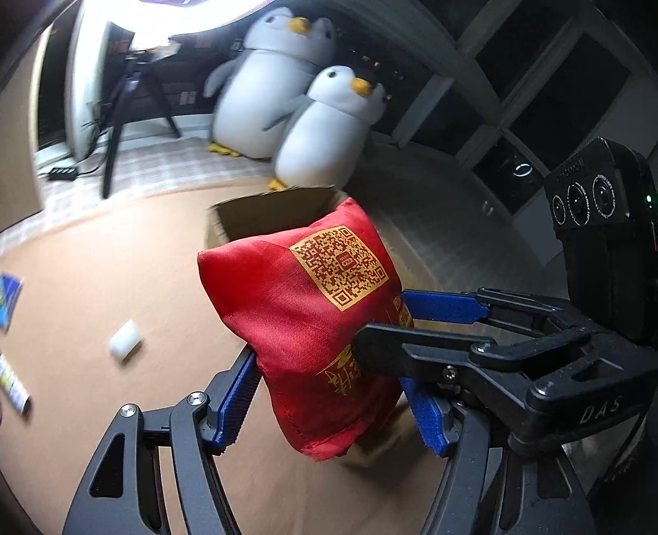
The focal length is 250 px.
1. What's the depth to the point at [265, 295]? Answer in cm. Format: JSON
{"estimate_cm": 10.1}
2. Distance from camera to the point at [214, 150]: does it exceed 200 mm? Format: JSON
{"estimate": true}
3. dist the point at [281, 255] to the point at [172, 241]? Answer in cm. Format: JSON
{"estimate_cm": 20.8}
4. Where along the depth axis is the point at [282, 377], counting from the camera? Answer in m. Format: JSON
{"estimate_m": 0.093}
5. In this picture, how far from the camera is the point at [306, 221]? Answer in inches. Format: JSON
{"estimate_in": 12.6}
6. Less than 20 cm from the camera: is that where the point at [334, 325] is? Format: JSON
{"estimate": true}
